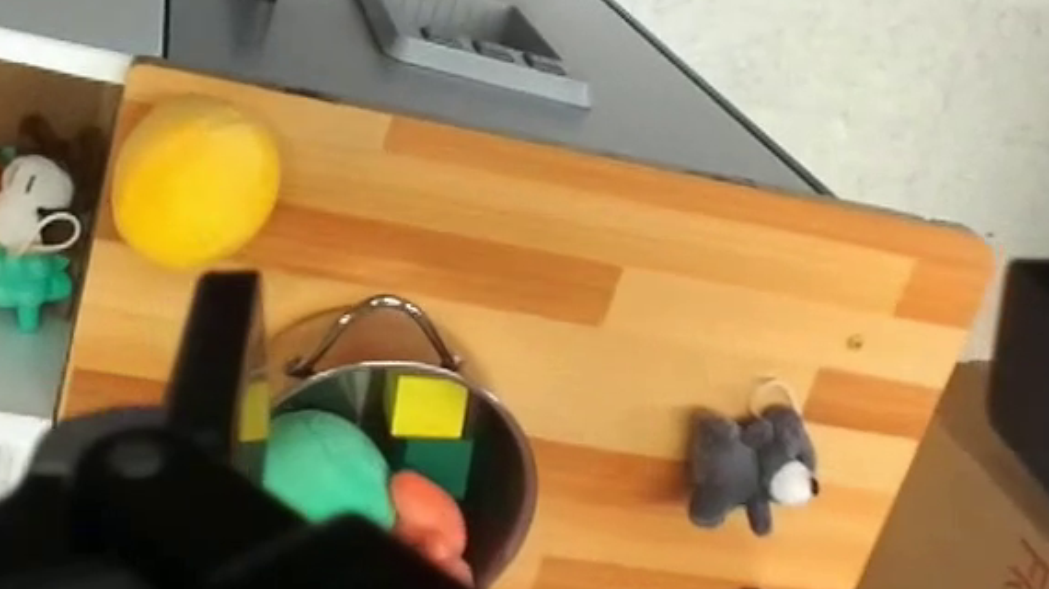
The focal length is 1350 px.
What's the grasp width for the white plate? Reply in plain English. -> I don't see a white plate.
